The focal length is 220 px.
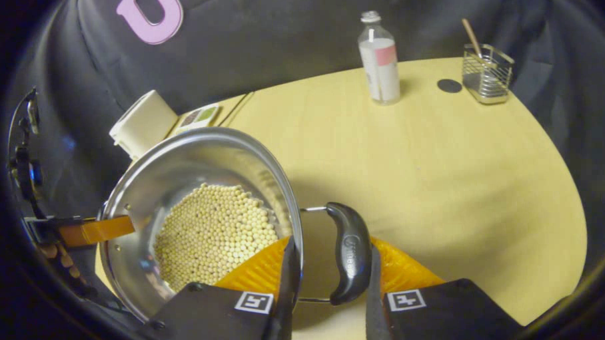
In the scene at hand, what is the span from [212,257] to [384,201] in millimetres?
224

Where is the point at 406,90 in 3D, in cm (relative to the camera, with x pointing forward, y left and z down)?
(36.7, -21.1, -18.2)

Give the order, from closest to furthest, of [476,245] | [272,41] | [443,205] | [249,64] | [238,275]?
[238,275], [476,245], [443,205], [272,41], [249,64]

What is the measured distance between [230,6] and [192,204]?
48.3cm

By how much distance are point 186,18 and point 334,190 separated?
59.7cm

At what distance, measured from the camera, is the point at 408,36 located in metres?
0.363

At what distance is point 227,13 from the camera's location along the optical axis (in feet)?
1.154

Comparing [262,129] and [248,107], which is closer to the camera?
[262,129]

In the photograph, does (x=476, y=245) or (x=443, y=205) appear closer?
(x=476, y=245)

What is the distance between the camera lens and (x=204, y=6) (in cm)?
32.7

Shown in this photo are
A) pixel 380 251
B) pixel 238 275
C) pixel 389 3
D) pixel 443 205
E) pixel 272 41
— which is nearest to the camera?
pixel 238 275

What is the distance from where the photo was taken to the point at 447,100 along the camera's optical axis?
31.1cm

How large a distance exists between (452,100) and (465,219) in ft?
0.852

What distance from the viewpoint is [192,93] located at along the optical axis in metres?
0.587

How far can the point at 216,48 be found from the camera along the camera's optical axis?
17.72 inches

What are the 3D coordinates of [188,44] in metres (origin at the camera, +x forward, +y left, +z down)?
(0.426, 0.329, -0.373)

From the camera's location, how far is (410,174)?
0.266 m

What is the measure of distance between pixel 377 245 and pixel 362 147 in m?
0.233

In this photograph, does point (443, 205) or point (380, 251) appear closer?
point (380, 251)

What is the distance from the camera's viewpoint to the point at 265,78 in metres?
0.540

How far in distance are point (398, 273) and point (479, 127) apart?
0.320m

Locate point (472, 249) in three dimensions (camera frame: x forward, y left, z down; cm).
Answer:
(17.2, -19.0, 11.4)

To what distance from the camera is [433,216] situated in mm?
220
